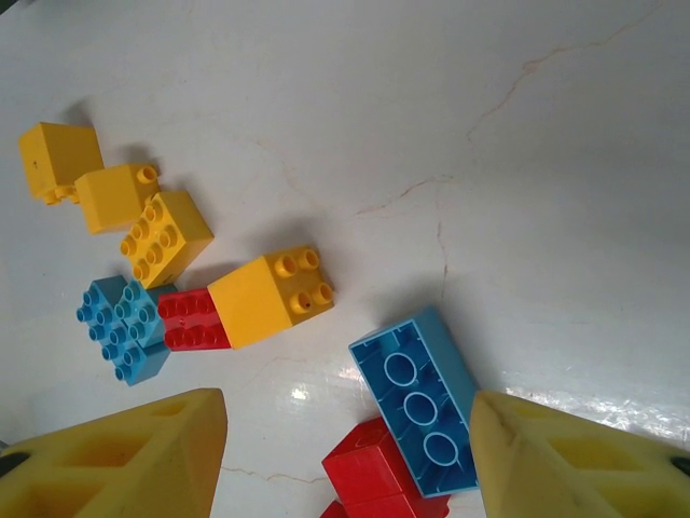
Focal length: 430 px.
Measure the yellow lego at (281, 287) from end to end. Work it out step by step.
Actual span ≈ 4.8 cm
Edges: (219, 315), (319, 272)
Span in pixels = √((319 − 219)² + (315 − 272)²) = 109 px
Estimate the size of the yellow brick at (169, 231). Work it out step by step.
Actual span ≈ 4.9 cm
Edges: (132, 269), (195, 206)
Span in pixels = √((195 − 132)² + (269 − 206)²) = 89 px
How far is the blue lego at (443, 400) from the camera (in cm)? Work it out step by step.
Actual span ≈ 3.6 cm
Edges: (389, 428), (474, 385)
Span in pixels = √((474 − 389)² + (428 − 385)²) = 95 px
Distance from the camera = focal length × actual span / span in pixels = 430 × 3.6 / 95 = 16.3 cm
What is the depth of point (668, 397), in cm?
13.4
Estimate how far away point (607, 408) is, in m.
0.143
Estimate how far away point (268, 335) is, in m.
0.176
